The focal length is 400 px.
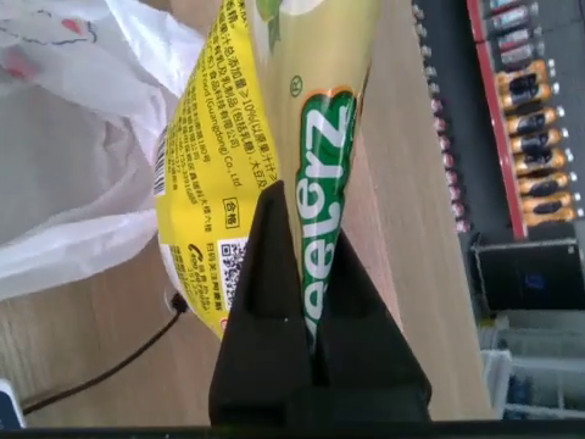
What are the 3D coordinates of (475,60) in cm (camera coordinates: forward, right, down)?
(187.0, 81.4, -71.2)

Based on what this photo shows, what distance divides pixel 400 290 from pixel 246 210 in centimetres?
14.8

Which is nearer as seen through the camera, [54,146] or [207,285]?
[207,285]

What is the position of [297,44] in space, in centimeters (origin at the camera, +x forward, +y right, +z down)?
(6.4, 0.1, -2.8)

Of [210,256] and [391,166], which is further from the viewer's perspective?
[391,166]

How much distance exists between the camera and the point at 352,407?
63 mm

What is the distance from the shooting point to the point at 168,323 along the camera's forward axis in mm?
408

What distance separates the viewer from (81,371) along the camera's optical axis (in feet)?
1.071

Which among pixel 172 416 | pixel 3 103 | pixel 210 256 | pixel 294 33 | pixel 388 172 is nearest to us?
pixel 294 33

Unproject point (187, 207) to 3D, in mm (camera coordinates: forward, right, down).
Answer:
(125, -34, -4)

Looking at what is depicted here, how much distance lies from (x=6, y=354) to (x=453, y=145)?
6.568 ft

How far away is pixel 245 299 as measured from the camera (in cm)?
7.9

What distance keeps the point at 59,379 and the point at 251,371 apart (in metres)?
0.322

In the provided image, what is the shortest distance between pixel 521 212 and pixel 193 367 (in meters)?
1.704

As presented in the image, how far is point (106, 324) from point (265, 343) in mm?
333

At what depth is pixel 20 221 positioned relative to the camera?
29.6cm

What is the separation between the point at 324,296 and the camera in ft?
0.266

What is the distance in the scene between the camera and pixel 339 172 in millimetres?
69

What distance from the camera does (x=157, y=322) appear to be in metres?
0.397

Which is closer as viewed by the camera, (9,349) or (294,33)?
(294,33)

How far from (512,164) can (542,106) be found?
270 mm

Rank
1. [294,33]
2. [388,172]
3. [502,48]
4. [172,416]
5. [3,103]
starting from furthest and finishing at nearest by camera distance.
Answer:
[502,48] → [172,416] → [3,103] → [388,172] → [294,33]

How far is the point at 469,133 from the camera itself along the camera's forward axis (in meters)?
1.938
